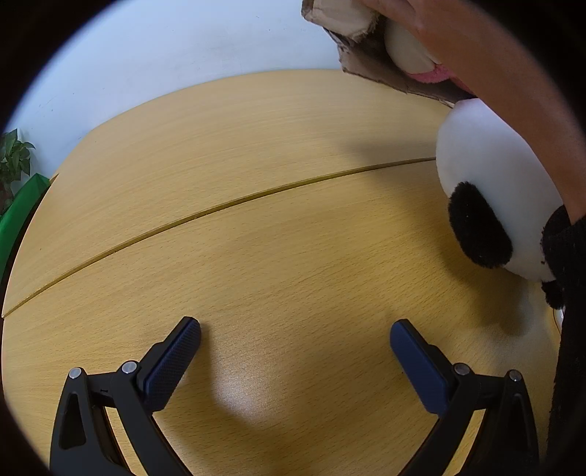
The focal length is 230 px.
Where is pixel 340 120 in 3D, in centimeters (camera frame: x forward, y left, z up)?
(28.6, -6.7, 19.4)

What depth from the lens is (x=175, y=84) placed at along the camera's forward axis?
1.798 feet

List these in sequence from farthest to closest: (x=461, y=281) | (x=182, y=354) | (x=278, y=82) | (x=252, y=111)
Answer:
(x=278, y=82) → (x=252, y=111) → (x=461, y=281) → (x=182, y=354)

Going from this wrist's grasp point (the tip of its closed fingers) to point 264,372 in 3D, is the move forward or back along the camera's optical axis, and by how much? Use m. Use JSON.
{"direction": "back", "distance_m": 0.024}

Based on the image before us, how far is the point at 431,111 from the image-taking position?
0.423 meters

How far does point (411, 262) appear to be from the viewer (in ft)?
0.496

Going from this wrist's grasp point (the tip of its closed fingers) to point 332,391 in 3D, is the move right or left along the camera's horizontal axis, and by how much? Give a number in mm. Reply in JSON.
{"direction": "right", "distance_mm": 20}

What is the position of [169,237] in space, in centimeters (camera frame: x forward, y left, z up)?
(15.7, 9.9, 1.2)

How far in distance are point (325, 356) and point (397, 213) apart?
134 mm

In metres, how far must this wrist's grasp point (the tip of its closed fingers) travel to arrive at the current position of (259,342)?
0.028

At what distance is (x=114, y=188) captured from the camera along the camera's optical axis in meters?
0.199

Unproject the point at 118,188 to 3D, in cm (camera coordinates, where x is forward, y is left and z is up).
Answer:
(19.8, 20.9, 7.5)

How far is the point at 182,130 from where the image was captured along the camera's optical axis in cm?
28.2

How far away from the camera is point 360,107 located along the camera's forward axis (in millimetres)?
347

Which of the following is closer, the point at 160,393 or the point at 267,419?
the point at 160,393

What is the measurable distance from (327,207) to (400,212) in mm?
66

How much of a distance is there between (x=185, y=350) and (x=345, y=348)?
85 mm

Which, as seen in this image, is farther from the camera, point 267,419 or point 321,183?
point 321,183

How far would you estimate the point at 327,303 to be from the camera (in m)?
0.132

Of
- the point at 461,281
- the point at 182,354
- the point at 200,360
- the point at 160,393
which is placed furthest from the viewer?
the point at 461,281

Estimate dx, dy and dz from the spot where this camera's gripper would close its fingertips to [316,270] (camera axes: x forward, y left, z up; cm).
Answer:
(1.5, -1.4, 2.3)

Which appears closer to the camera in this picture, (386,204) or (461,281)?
(461,281)

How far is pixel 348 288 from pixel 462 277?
10.0cm

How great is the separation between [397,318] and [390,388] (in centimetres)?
4.4

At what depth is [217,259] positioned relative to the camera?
0.148m

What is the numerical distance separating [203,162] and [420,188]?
0.235 metres

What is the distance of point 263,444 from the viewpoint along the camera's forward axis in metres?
0.081
